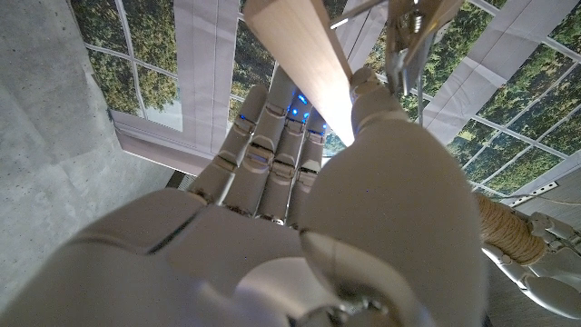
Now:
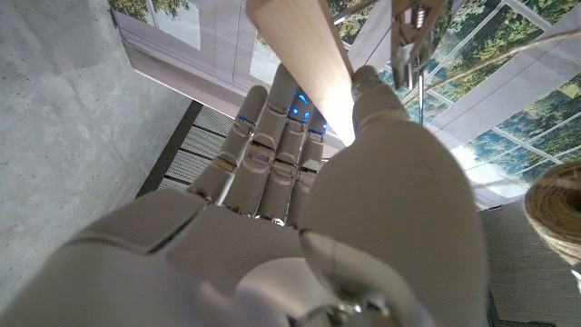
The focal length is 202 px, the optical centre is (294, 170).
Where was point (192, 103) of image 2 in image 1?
[175, 172]
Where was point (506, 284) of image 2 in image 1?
[502, 312]
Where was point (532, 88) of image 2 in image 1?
[439, 136]
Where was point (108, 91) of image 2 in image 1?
[98, 171]
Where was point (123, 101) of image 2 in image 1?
[110, 178]
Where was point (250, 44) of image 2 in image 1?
[223, 124]
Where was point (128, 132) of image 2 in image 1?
[112, 205]
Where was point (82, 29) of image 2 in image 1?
[81, 125]
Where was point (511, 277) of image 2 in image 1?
[504, 303]
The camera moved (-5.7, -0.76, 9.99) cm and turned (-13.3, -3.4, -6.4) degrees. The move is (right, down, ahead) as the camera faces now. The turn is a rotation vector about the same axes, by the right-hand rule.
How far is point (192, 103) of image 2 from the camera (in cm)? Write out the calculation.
Match in image 1: (175, 172)
Lens distortion: small
Corrected for the turn = (175, 172) rotated by (13.3, 3.4, 6.4) degrees = (190, 112)
Parallax in y = 112 − 103 = 9 px, too small to triangulate
Depth by eye ≈ 153.1 cm
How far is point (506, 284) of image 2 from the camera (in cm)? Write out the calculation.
Match in image 1: (502, 312)
Lens distortion: small, but non-square pixels can throw off triangulation
Depth by eye ≈ 162.8 cm
